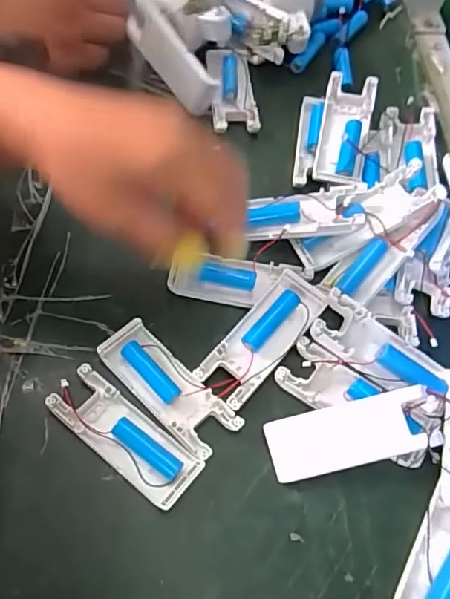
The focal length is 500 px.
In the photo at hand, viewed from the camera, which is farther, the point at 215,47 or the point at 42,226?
the point at 215,47

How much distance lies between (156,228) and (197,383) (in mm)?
109

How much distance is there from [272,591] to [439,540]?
0.109 metres

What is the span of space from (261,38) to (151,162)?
281 millimetres

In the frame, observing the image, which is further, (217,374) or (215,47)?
(215,47)

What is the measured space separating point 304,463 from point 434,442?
8.3 cm

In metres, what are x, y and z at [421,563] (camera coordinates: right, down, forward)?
(0.118, 0.161, 0.299)

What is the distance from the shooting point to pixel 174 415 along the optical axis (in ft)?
1.079

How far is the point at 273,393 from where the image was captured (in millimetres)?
347

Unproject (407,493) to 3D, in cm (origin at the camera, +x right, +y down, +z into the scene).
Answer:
(11.6, 12.7, 32.5)

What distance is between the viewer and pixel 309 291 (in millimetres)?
367

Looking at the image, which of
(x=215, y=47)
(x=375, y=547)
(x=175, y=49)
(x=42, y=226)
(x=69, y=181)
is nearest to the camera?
(x=69, y=181)

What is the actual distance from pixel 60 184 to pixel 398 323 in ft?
0.833

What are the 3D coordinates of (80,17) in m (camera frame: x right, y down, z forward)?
(-0.128, -0.240, 0.457)

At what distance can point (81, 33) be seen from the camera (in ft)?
1.520

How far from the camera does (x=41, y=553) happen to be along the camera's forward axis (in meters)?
0.269

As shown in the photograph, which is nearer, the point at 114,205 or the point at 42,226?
the point at 114,205

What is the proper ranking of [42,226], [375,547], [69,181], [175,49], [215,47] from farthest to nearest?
[215,47]
[175,49]
[42,226]
[375,547]
[69,181]

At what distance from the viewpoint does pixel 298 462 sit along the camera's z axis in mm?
314

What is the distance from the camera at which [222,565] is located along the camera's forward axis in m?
0.286

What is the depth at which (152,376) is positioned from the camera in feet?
1.079

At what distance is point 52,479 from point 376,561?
20.6 cm

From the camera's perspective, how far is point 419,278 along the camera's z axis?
399 millimetres
